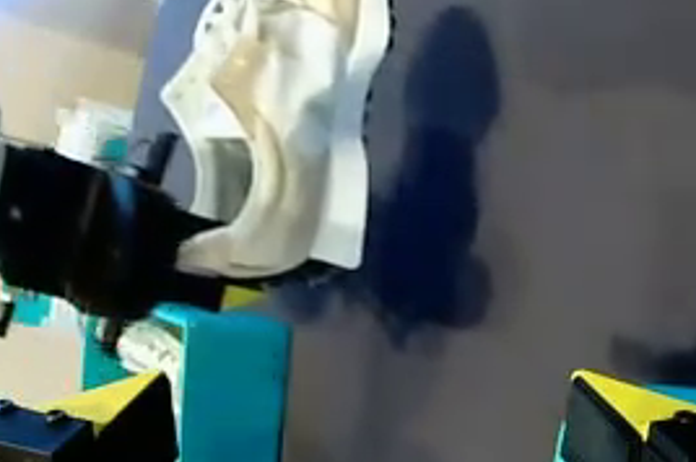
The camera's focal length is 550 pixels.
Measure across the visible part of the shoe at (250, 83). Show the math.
Real size ≈ 12.7 cm
Edge pixels: (177, 74), (365, 99)
Size in pixels = sqrt((365 - 177)^2 + (99 - 74)^2) = 190 px
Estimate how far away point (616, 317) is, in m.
0.378
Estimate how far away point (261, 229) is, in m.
0.328
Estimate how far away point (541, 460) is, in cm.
38.8
